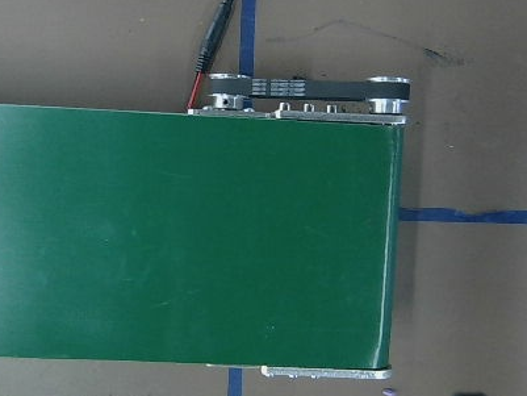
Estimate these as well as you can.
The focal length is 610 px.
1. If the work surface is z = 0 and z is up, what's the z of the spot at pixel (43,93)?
Its height is 0.0 inches.
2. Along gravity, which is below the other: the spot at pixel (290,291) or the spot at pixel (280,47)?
It's the spot at pixel (280,47).
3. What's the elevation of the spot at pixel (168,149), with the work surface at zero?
It's 2.6 inches up.
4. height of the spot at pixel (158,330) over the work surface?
It's 2.6 inches up.
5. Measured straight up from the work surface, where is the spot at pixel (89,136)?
It's 2.6 inches up.
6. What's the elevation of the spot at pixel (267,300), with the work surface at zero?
It's 2.6 inches up.
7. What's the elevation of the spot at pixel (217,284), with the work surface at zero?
Its height is 2.6 inches.
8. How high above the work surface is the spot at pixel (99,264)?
It's 2.5 inches up.
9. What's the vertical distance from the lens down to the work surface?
The camera is at 17.0 inches.
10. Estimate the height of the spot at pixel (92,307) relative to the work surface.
Its height is 2.5 inches.
